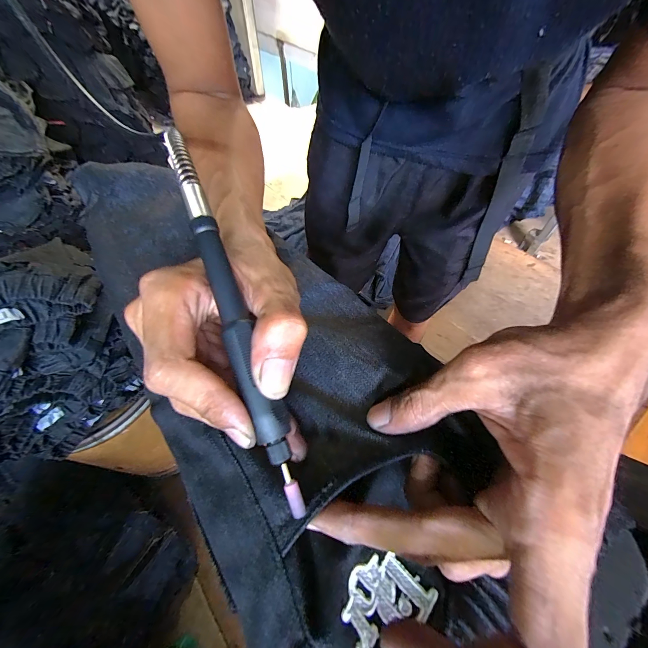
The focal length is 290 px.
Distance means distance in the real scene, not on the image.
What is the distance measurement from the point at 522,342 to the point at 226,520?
0.166 meters

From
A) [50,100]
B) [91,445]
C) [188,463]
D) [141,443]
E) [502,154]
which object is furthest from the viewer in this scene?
[50,100]

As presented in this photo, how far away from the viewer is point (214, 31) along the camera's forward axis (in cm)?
24.5

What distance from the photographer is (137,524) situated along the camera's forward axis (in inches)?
30.95

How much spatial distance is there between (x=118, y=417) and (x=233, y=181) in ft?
2.035

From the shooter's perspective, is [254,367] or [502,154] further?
[502,154]

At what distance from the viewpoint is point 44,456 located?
0.575 m

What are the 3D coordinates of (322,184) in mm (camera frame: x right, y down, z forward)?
(-3, -242, 504)

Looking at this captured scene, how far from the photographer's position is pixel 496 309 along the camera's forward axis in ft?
4.372

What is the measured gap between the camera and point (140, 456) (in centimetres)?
78.7

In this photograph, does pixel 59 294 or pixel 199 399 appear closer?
pixel 199 399

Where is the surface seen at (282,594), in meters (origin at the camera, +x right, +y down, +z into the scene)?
(-0.017, 0.113, 0.122)

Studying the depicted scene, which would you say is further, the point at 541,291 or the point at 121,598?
the point at 541,291

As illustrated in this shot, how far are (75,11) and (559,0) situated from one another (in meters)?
1.865

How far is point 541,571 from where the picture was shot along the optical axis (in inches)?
3.51

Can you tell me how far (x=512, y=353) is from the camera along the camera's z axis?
124mm

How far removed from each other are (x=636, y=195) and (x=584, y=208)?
24 mm

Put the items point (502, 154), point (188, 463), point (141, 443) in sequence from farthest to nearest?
point (141, 443) > point (502, 154) > point (188, 463)

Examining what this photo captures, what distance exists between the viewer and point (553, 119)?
0.357m

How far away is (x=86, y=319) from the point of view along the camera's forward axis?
0.460 m

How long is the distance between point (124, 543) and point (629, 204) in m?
1.113

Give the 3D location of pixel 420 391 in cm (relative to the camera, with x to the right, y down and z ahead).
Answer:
(4.8, 3.4, 14.6)

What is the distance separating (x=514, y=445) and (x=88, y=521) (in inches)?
55.38
